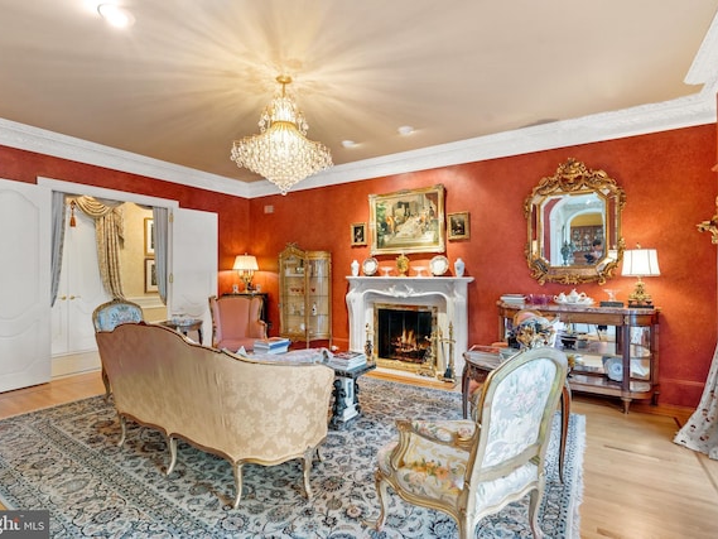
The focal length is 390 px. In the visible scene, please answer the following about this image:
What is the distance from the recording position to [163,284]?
579 centimetres

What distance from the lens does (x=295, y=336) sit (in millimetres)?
6031

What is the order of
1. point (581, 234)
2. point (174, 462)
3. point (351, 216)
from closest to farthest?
point (174, 462), point (581, 234), point (351, 216)

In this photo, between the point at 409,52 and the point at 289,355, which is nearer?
the point at 409,52

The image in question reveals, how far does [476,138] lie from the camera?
4.63 meters

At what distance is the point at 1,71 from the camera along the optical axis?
3179 mm

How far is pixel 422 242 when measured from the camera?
17.0 ft

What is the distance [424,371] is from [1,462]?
13.2 feet

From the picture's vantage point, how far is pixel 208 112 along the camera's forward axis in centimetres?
393

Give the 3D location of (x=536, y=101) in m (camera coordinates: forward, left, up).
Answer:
(3.64, -1.69, 1.59)

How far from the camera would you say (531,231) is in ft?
14.3

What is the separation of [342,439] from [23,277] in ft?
13.3

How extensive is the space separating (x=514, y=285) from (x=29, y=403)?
531 cm

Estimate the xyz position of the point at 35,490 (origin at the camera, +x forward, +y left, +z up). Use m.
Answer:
(2.43, 1.99, -1.36)

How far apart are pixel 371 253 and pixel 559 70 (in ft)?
10.4

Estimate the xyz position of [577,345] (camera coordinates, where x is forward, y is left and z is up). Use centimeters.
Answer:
(388, -221, -77)

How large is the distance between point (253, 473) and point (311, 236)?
4.08 m

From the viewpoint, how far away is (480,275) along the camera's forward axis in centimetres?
474

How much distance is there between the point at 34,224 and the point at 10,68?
6.41 feet

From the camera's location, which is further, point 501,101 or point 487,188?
point 487,188

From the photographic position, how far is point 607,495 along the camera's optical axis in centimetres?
232

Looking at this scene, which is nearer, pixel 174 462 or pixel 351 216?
pixel 174 462

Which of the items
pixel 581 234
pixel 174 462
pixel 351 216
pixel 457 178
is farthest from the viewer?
pixel 351 216
